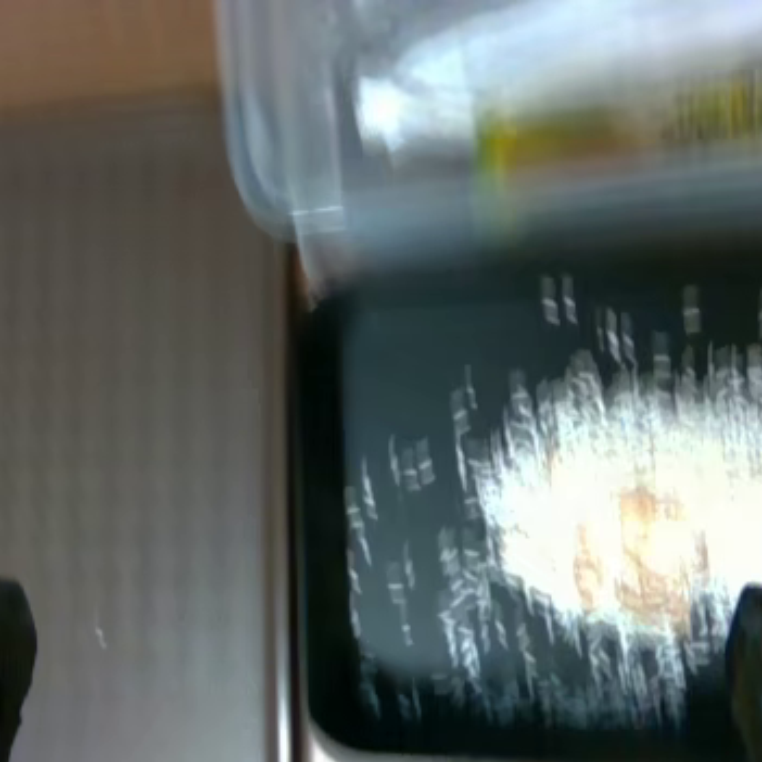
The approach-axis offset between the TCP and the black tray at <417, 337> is 0.211 m.
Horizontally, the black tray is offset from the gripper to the right.
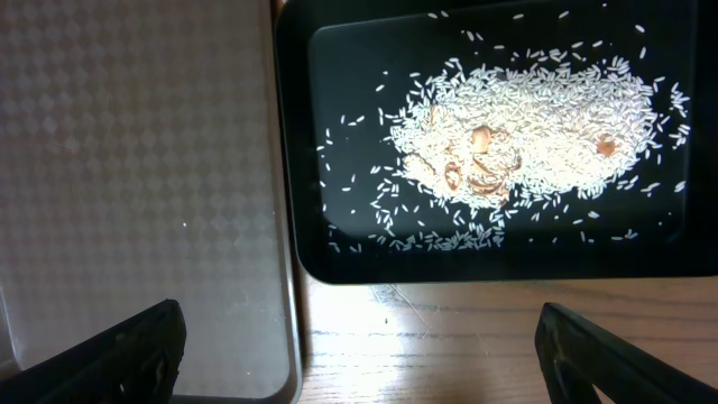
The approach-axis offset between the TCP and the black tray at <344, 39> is 0.208 m.
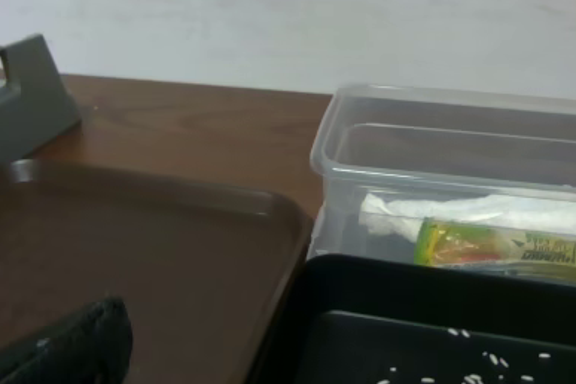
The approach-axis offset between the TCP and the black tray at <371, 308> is 0.172 m.
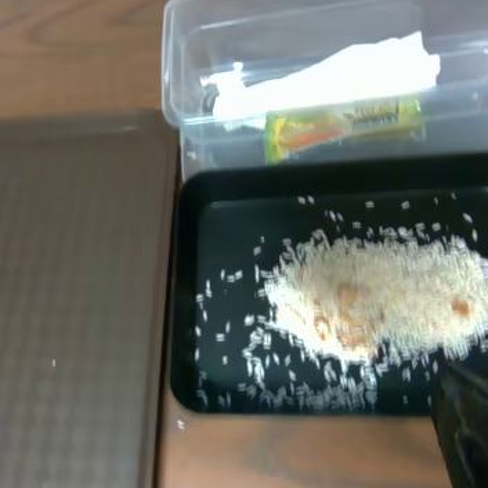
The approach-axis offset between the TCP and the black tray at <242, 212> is 0.291 m.
